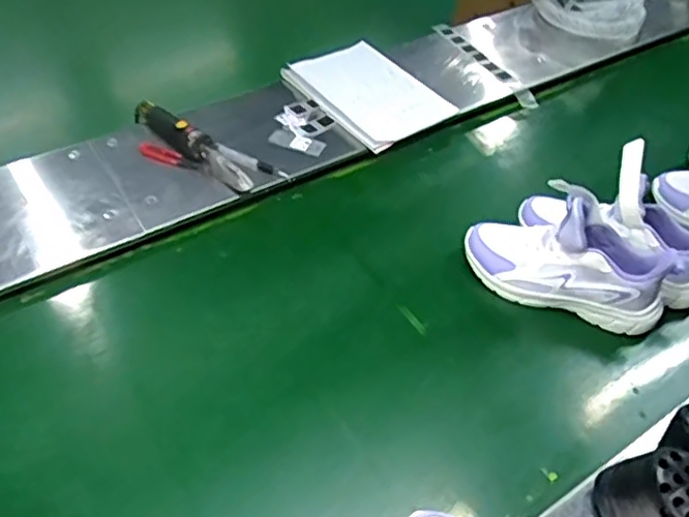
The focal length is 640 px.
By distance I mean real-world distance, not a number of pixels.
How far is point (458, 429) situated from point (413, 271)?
243 mm

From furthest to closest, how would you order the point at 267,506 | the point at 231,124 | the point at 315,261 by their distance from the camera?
the point at 231,124, the point at 315,261, the point at 267,506

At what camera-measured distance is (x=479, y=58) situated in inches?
48.42

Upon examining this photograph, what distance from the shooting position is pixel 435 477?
26.63 inches

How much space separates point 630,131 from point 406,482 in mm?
934

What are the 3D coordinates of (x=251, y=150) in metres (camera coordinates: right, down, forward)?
(-0.145, -0.169, 1.001)

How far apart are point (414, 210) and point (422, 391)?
325 millimetres

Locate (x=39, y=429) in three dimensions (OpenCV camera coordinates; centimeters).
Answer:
(-32.6, 18.3, 68.5)

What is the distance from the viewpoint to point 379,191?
3.259ft

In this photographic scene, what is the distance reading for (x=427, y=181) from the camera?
1.041 metres

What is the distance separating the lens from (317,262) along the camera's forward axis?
0.871m

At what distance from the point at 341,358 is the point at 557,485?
0.274 metres

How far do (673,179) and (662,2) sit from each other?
0.605m

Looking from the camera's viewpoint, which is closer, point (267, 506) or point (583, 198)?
point (267, 506)

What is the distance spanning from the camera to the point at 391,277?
87.1 cm

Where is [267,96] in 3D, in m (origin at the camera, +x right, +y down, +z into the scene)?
(-0.134, -0.282, 1.117)

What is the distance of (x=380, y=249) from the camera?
90.9 centimetres

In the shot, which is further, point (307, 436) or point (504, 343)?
point (504, 343)

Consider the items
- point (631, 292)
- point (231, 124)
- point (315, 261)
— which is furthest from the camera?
point (231, 124)

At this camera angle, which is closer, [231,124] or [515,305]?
[515,305]

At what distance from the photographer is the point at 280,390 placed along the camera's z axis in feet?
2.406

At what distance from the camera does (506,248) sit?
2.789ft

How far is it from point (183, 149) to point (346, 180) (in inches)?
9.96
